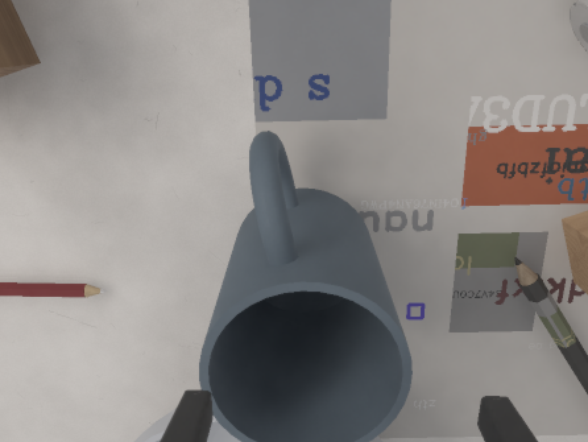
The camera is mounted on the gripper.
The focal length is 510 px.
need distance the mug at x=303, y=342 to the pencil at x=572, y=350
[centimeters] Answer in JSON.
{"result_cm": 13.9}

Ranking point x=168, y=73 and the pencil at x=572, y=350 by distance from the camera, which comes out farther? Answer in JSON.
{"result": "pencil at x=572, y=350"}

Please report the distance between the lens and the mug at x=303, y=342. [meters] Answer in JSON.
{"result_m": 0.231}

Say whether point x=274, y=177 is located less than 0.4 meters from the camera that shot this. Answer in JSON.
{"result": true}

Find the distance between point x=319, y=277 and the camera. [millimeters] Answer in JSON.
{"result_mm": 151}

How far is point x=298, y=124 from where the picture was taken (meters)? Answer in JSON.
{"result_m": 0.228}

